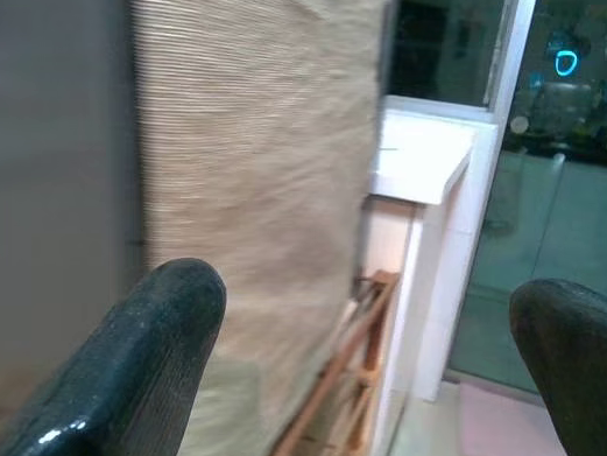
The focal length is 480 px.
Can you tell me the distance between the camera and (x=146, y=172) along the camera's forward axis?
0.234 metres

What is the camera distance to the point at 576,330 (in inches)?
3.00

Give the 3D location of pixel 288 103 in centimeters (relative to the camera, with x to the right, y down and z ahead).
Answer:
(-0.9, -7.4, 29.1)

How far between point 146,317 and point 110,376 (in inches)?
0.48

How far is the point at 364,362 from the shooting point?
2.516 ft

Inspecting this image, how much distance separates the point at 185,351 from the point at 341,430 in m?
0.670

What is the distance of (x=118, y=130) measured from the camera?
232mm

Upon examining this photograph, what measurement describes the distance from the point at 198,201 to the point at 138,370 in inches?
7.29

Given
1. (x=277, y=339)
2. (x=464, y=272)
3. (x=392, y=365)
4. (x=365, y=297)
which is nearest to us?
(x=277, y=339)

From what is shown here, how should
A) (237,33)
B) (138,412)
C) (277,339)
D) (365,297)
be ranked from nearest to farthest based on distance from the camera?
(138,412) → (237,33) → (277,339) → (365,297)

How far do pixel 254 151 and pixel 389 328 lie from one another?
54.1 centimetres

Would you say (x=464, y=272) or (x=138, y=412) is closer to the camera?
(x=138, y=412)

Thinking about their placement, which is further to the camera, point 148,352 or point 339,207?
point 339,207

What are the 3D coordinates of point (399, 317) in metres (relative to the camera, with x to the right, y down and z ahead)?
(0.150, 0.142, 0.740)

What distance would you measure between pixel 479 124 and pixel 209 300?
41.19 inches

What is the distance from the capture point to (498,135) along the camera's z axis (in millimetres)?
1045

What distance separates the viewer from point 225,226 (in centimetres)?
26.1

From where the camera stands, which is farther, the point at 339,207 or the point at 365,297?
the point at 365,297

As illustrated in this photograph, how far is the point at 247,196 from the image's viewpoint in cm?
27.1

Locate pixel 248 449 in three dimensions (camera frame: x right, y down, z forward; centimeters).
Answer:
(-3.7, 15.1, 32.1)

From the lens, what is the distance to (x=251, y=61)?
0.827ft

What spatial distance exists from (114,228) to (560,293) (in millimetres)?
223

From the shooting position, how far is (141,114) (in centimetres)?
22.5
